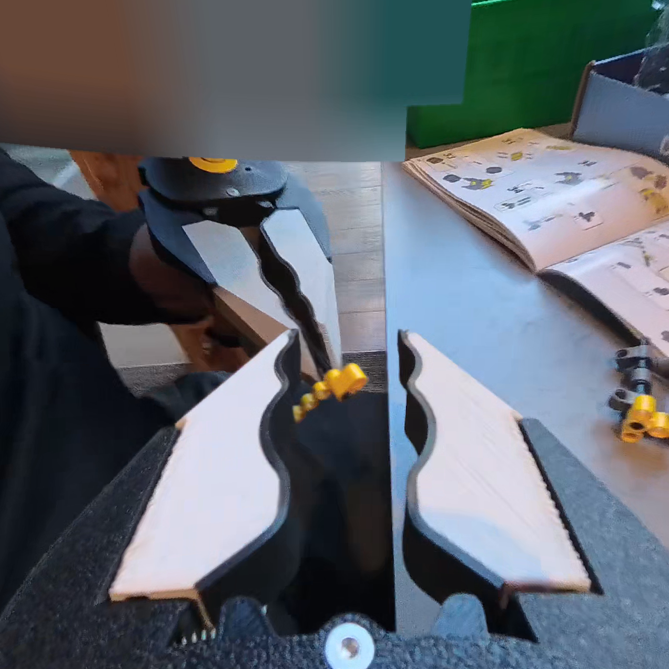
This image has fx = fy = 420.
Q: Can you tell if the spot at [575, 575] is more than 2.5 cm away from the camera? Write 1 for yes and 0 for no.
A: 1
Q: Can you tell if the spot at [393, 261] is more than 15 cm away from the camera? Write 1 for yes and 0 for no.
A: 1
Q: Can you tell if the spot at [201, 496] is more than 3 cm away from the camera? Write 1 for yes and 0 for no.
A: 1
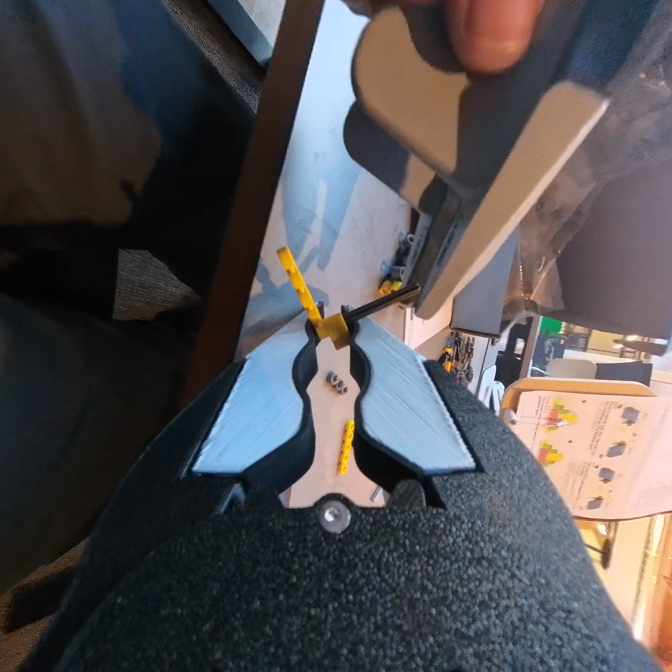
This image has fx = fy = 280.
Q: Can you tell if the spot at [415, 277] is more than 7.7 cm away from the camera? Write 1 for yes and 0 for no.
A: 1
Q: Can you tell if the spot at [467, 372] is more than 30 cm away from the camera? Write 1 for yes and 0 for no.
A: 1
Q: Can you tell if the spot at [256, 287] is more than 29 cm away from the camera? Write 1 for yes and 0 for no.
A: 0
